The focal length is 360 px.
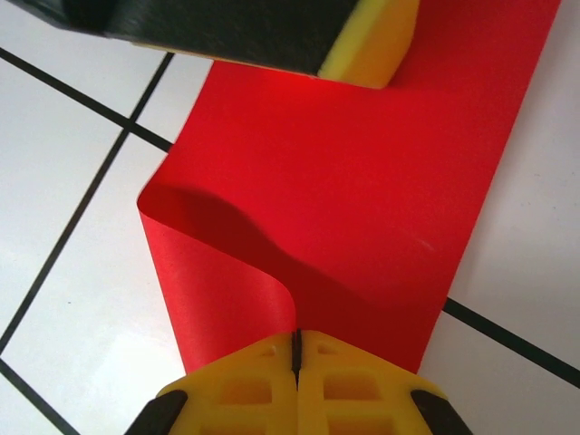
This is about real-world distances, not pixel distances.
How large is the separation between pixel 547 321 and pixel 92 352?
0.456ft

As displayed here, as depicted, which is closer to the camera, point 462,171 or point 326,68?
point 326,68

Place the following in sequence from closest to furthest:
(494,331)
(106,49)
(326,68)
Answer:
(326,68), (494,331), (106,49)

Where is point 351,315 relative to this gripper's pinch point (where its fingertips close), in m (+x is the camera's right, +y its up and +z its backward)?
(0.015, 0.008, -0.008)

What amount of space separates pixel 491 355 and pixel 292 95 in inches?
3.75

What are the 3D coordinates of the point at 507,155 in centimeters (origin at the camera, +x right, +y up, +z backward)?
(6.1, 1.9, -10.0)

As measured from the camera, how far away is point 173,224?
0.119 meters

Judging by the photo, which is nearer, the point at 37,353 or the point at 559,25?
the point at 559,25

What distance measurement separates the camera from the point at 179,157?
4.87 inches

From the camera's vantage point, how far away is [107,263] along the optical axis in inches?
4.96

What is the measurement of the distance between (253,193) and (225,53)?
0.185 ft

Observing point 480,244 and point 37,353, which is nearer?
point 480,244

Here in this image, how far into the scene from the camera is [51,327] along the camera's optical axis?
0.127m

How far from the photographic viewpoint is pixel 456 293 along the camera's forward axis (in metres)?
0.098

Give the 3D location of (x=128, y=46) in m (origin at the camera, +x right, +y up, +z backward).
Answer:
(-0.063, 0.068, -0.138)

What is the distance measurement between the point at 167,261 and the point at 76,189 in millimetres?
55

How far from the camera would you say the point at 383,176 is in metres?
0.105

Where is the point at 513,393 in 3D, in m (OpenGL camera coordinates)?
(0.058, -0.044, -0.091)

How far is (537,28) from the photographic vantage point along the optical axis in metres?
0.101

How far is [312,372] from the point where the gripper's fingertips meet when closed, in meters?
0.024

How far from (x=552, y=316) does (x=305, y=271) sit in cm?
6.6

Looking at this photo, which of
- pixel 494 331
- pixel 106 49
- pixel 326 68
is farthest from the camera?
pixel 106 49

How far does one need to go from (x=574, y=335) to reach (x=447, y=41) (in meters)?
0.088

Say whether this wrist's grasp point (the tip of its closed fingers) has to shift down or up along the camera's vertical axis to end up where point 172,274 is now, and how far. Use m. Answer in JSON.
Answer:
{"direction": "up", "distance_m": 0.019}

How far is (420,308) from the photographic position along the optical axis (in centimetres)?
9.8

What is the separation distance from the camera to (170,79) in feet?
0.430

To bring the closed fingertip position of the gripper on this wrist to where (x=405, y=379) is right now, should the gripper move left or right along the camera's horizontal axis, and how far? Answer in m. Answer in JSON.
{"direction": "right", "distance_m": 0.020}
